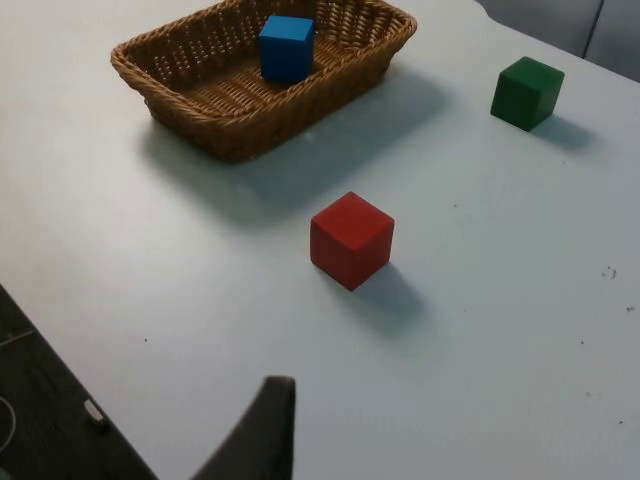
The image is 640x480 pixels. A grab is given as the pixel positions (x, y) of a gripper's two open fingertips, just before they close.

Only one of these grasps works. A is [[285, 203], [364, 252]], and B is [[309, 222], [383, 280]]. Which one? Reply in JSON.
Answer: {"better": "B", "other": "finger_hits_object"}

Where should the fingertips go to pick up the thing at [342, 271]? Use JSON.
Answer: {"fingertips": [[307, 269], [396, 228]]}

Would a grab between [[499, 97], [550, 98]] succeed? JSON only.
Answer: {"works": false, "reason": "too_narrow"}

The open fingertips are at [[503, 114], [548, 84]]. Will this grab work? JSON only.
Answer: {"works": true}

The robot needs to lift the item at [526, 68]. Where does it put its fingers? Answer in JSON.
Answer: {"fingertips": [[493, 85], [556, 115]]}

